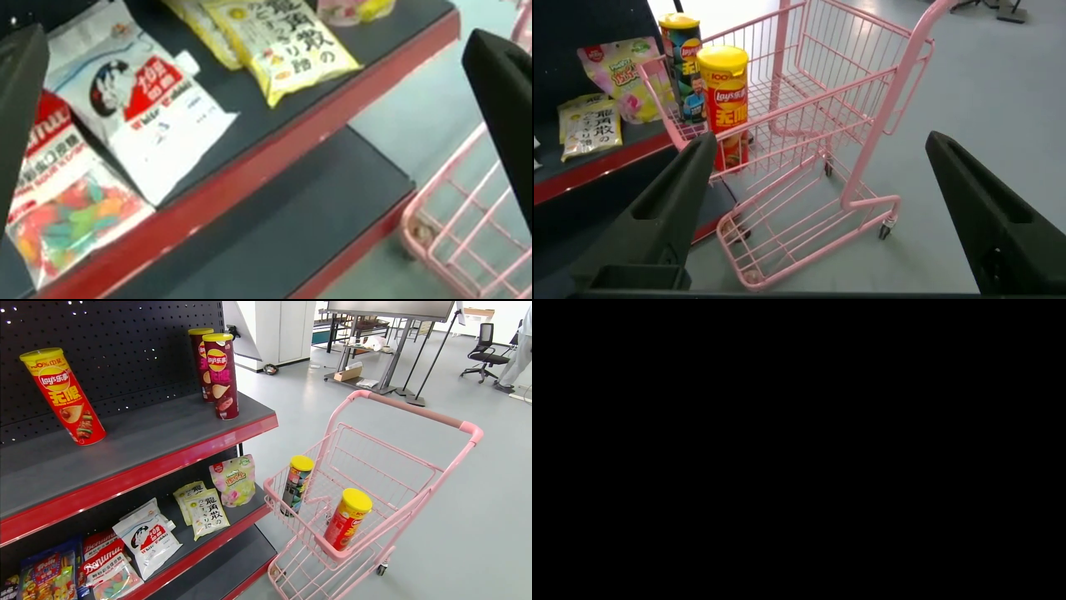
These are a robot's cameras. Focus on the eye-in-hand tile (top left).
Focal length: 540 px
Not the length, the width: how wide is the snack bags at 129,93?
It's about 12.2 cm across.
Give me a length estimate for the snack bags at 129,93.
21.9 cm, roughly.
